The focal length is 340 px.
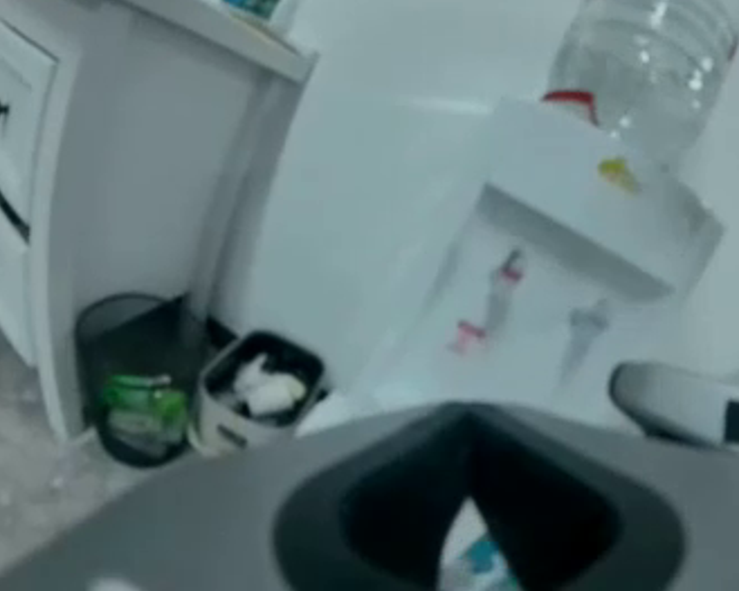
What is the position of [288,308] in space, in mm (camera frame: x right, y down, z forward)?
(-195, 34, 849)

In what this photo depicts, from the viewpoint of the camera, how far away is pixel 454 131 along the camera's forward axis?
601mm

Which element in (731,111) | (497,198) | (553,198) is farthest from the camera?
(731,111)

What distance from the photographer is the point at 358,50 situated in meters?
0.61

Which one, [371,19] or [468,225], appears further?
[371,19]

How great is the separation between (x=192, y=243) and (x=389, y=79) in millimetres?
576

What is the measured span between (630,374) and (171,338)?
991 millimetres

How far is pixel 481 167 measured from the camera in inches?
12.21

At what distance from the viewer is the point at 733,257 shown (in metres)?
0.49

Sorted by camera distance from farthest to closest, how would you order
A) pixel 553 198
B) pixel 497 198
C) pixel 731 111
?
1. pixel 731 111
2. pixel 497 198
3. pixel 553 198

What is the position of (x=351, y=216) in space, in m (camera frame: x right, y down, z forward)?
(-0.042, -0.166, 0.725)

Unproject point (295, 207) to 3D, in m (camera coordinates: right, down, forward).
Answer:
(-0.171, -0.192, 0.762)

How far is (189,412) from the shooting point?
0.67m

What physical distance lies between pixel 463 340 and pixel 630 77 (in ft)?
1.28

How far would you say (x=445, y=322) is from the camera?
0.41 meters

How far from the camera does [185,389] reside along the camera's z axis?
650 mm

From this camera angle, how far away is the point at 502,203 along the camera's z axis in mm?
335

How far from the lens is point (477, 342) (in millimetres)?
404

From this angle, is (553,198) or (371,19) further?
(371,19)

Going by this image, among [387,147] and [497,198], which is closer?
[497,198]

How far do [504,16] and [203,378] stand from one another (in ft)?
2.96

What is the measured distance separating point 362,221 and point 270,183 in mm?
239

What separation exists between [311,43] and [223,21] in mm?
284
